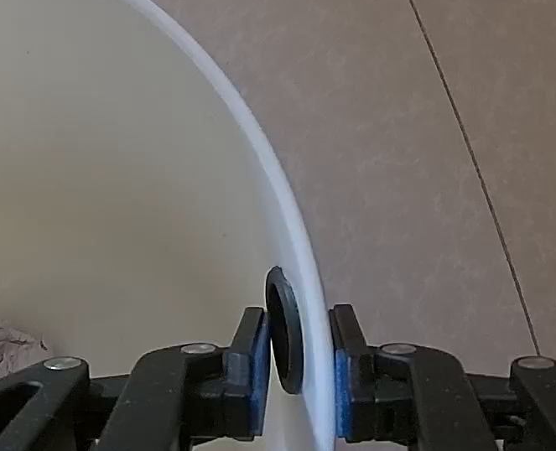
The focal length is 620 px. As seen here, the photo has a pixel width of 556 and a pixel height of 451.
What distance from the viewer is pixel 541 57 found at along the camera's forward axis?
0.45 meters

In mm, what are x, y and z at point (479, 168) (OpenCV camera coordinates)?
(141, -39, 421)

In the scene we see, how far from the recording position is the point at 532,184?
421 millimetres

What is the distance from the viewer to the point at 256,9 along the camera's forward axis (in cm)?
44.7

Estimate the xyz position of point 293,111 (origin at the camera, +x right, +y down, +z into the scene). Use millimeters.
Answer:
(10, -78, 424)

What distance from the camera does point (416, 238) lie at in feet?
1.32

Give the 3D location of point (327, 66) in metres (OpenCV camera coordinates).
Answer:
(0.035, -0.114, 0.437)

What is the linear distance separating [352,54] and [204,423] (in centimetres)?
38.9

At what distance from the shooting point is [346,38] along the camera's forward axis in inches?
17.50

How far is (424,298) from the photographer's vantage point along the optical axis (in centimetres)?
39.1

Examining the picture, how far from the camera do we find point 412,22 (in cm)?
45.4

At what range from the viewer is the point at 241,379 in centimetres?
9.4

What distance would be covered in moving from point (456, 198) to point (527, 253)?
0.06 metres

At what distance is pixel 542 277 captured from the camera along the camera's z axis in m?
0.40
